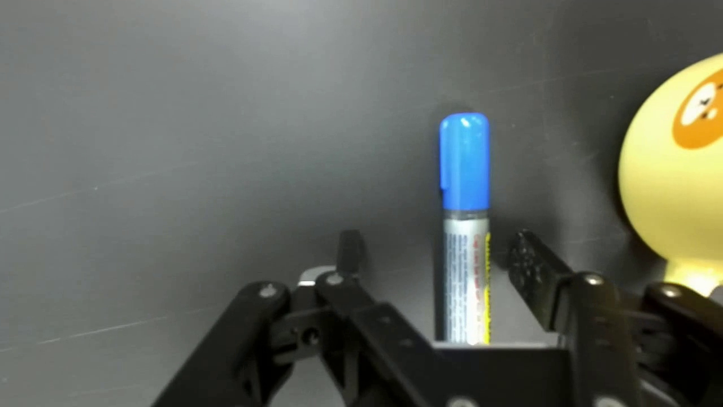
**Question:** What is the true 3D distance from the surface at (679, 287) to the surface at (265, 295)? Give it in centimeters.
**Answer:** Approximately 11 cm.

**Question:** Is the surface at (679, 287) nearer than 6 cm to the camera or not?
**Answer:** No.

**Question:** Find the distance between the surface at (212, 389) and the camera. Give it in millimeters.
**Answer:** Its depth is about 81 mm.

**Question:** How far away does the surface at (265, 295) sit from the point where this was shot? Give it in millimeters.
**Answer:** It's 112 mm away.

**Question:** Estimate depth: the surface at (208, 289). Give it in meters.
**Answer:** I'd say 0.17 m.

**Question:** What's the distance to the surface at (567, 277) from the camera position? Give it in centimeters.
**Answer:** The depth is 13 cm.

